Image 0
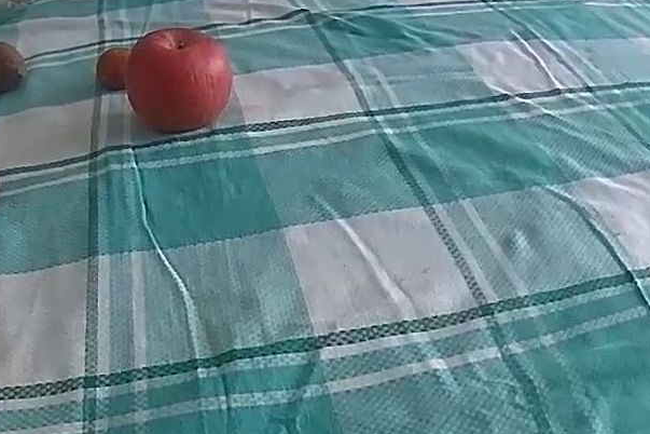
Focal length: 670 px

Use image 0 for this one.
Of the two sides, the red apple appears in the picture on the left.
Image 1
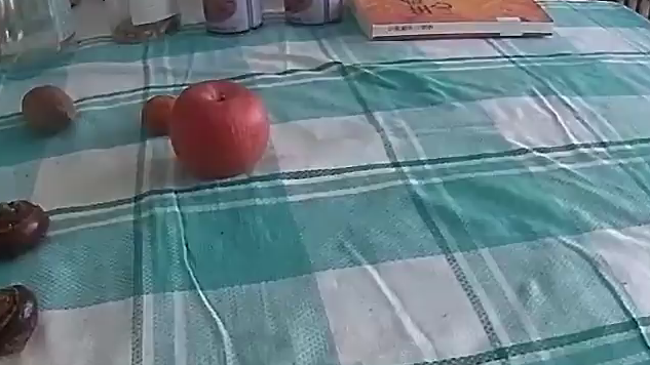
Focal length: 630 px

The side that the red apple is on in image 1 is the left.
